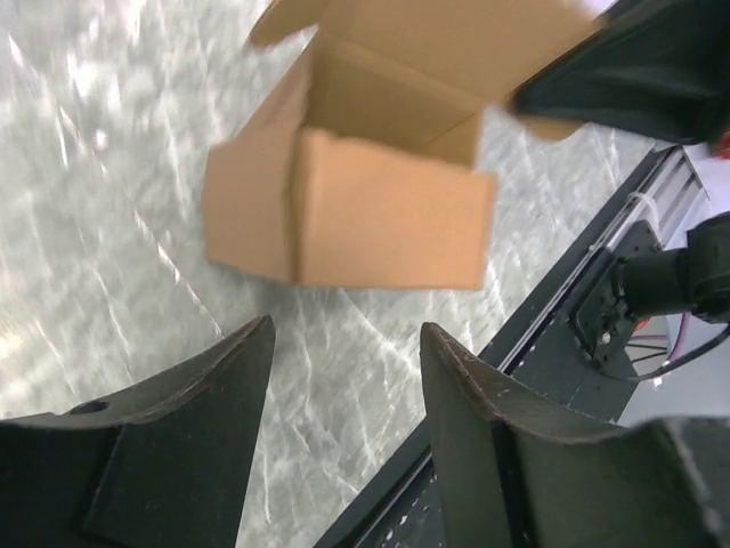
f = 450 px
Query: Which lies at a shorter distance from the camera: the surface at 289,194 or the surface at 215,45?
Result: surface at 289,194
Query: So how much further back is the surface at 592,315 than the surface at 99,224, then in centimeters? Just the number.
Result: 19.3
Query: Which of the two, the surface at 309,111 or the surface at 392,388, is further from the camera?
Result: surface at 392,388
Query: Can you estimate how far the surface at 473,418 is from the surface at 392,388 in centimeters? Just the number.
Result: 23.1
